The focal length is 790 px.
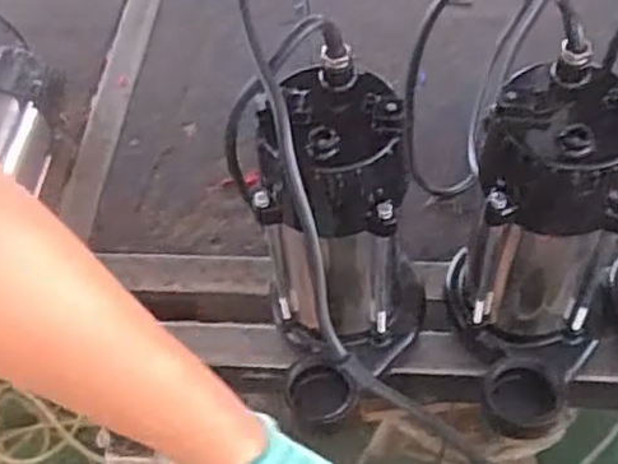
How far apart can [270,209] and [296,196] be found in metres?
0.037

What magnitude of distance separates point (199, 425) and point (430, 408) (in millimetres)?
650

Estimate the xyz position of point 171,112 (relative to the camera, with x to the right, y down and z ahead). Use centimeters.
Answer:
(-13.7, -11.8, 79.1)

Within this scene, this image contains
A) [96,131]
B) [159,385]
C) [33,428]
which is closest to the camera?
[159,385]

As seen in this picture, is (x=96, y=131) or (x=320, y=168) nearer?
(x=320, y=168)

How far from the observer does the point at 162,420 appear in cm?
41.3

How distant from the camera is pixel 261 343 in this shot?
0.629 metres

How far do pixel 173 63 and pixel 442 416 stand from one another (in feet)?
1.797

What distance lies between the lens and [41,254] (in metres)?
0.386

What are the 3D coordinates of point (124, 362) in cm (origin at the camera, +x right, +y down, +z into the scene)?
(-9.3, 6.6, 40.1)

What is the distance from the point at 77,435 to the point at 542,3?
3.578 feet

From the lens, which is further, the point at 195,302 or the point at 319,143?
the point at 195,302

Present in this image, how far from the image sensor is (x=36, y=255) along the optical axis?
38.4 cm

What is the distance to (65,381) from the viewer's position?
0.397 m

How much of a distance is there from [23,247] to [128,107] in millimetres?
442

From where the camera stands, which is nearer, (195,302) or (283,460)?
(283,460)

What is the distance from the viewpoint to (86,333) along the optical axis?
39.1 cm

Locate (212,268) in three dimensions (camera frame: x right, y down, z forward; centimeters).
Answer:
(-8.2, 3.1, 67.6)

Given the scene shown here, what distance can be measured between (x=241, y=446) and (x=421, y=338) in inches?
9.31

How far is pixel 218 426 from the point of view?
1.381ft

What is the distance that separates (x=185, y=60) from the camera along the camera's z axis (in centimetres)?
83.1

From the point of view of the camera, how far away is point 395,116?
0.448m

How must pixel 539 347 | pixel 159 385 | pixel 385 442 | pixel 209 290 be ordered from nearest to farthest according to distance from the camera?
1. pixel 159 385
2. pixel 539 347
3. pixel 209 290
4. pixel 385 442
